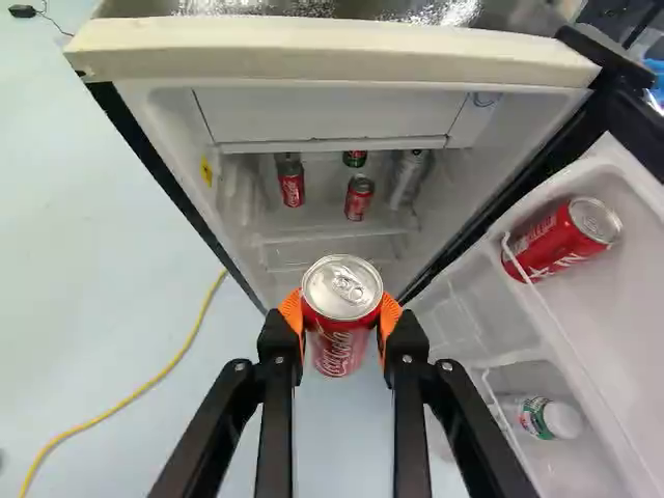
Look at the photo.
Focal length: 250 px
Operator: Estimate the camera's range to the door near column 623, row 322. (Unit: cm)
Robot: About 25.3 cm from the camera.
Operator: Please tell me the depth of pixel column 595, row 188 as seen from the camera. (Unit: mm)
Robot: Looks like 238 mm.
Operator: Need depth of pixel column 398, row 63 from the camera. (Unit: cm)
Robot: Maybe 19.6 cm.
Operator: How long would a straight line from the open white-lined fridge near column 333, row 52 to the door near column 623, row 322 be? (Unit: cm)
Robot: About 38.1 cm apart.
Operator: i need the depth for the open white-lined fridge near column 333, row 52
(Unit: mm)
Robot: That's 184 mm.
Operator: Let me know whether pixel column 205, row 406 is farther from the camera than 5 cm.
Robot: Yes
